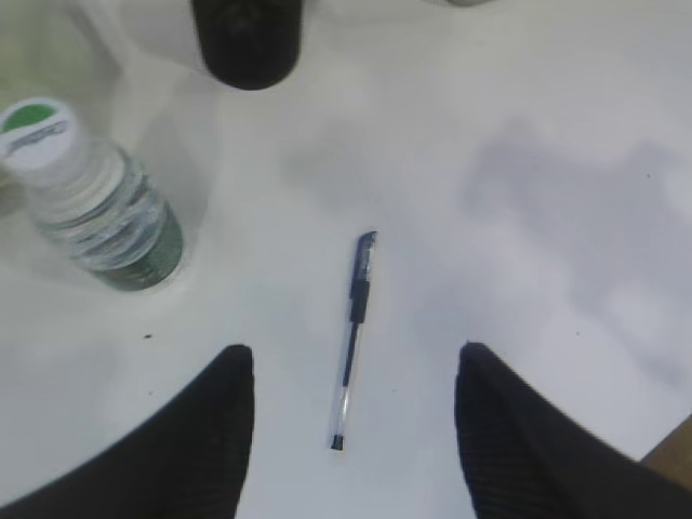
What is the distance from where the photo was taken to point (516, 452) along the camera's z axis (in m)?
0.084

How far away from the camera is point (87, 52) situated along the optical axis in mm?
371

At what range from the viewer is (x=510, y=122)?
43.8 cm

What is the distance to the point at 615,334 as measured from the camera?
1.300ft

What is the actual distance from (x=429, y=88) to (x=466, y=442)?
1.216 feet

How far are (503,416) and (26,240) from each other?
0.371m

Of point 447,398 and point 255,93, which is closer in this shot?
point 447,398

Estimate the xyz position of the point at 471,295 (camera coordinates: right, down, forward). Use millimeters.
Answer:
(92, 40, 391)

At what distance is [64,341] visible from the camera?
35.1cm

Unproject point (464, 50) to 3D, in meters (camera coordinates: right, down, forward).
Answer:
(0.100, -0.162, 0.454)

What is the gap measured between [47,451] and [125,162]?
20.1 centimetres

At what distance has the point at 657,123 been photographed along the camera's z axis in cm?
45.4

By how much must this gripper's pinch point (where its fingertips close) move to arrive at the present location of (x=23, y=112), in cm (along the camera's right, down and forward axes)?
(-12.7, -8.1, 8.6)

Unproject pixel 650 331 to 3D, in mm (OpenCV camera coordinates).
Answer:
(227, 67, 401)

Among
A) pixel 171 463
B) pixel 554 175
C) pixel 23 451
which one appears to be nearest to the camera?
pixel 171 463

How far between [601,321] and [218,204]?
295 millimetres

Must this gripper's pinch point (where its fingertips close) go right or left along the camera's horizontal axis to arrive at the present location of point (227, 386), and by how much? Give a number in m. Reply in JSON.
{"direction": "left", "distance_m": 0.024}

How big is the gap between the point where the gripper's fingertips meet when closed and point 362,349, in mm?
254

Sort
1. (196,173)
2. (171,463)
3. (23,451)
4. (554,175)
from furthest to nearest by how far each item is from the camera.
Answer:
(554,175) > (196,173) > (23,451) > (171,463)

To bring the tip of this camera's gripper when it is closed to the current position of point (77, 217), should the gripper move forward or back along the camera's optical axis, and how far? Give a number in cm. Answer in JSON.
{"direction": "forward", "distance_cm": 12.1}

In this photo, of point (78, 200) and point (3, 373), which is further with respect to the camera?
point (3, 373)

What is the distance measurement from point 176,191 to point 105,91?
98mm

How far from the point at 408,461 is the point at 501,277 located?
0.147m

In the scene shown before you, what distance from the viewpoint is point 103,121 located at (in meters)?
0.398

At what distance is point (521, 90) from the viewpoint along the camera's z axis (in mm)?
448

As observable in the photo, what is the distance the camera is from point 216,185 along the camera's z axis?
1.290ft

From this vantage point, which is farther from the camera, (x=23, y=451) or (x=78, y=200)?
(x=23, y=451)
